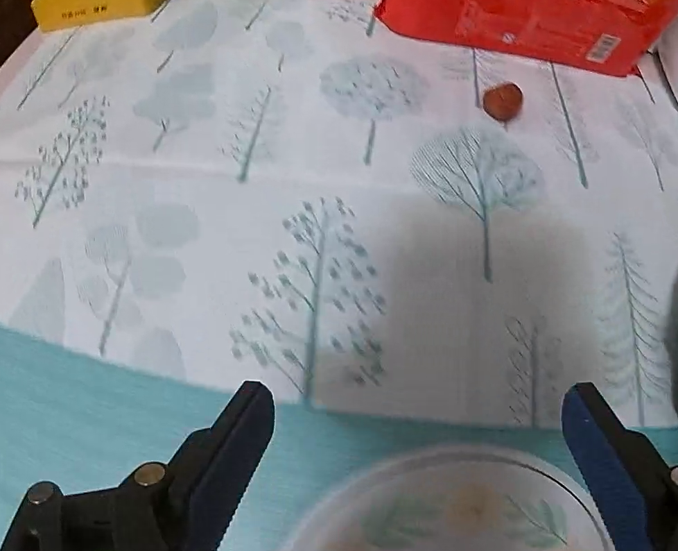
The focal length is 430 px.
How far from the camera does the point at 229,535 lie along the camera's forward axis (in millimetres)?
188

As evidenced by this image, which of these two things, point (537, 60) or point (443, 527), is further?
point (537, 60)

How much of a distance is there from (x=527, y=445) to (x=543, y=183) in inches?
7.39

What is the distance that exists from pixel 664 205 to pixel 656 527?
334mm

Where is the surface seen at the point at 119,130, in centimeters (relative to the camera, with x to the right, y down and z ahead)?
(-18.0, -11.3, 29.7)

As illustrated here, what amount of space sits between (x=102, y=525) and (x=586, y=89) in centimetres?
45.9

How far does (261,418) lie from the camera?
0.364ft

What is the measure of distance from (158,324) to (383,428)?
0.460 ft

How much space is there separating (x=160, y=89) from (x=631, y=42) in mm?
441

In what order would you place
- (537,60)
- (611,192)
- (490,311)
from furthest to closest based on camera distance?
(537,60) > (611,192) > (490,311)

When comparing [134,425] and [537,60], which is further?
[537,60]

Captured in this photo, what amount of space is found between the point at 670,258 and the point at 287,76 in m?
0.344

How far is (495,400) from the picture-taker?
0.719 feet

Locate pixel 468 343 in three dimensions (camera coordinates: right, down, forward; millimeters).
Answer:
(73, 39, 233)

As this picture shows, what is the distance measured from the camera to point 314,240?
0.847ft

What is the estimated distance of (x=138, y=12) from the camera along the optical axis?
0.363 meters

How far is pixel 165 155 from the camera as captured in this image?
28.5cm

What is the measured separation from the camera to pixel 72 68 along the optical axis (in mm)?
336

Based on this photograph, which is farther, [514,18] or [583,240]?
[514,18]

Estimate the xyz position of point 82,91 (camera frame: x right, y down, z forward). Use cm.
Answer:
(-24.7, -16.6, 32.0)

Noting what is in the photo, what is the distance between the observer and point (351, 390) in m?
0.222

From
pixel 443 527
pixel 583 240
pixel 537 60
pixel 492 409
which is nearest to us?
pixel 443 527

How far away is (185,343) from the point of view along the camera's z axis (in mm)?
230
